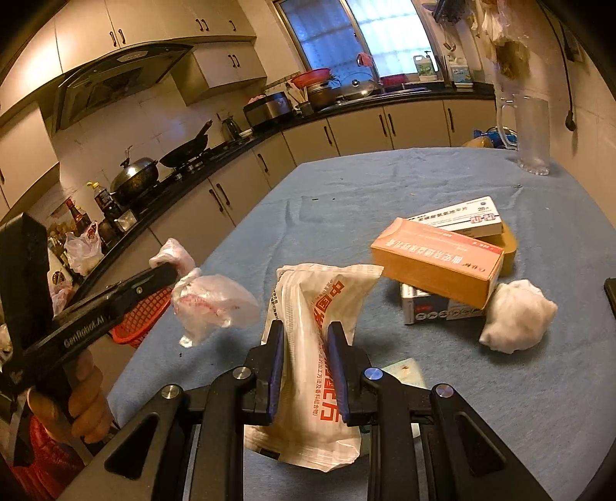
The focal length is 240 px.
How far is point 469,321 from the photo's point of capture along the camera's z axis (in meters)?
0.157

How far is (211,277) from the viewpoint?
0.546 feet

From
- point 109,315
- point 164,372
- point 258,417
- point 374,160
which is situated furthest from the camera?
point 374,160

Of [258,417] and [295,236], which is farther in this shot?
[295,236]

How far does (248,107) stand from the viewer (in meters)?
1.397

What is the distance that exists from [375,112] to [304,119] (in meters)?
0.475

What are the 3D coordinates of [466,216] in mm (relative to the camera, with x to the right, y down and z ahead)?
(158, -48, 186)

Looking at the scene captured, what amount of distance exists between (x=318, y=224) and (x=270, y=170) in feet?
4.033

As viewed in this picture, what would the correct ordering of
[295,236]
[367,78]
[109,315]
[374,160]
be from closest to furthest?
1. [109,315]
2. [295,236]
3. [374,160]
4. [367,78]

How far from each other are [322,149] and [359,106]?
1.344ft

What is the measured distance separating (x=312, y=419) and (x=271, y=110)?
1.729 metres

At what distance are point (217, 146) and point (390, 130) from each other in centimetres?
127.8

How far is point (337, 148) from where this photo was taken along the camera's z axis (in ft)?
4.654

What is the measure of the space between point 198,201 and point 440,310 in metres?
1.073

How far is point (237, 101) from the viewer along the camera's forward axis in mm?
1746

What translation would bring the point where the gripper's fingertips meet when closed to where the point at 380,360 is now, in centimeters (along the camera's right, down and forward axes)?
(5.9, 3.7, 3.8)

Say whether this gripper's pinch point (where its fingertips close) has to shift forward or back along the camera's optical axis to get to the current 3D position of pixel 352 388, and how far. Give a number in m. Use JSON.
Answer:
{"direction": "back", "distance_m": 0.057}

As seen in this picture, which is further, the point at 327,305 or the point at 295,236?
the point at 295,236

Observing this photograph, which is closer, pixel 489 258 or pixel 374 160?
pixel 489 258

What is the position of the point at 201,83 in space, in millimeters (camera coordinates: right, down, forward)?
(-708, -1255, 1150)

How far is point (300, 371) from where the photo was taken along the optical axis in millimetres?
99

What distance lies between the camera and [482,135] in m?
0.584

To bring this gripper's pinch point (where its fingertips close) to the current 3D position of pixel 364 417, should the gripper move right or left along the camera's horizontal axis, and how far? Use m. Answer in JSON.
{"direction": "right", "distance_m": 0.019}

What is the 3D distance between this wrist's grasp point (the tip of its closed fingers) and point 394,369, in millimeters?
67

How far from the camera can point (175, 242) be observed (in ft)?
0.610

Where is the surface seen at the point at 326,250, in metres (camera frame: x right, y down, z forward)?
(0.029, -0.020, 0.296)

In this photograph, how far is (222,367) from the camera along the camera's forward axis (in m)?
0.211
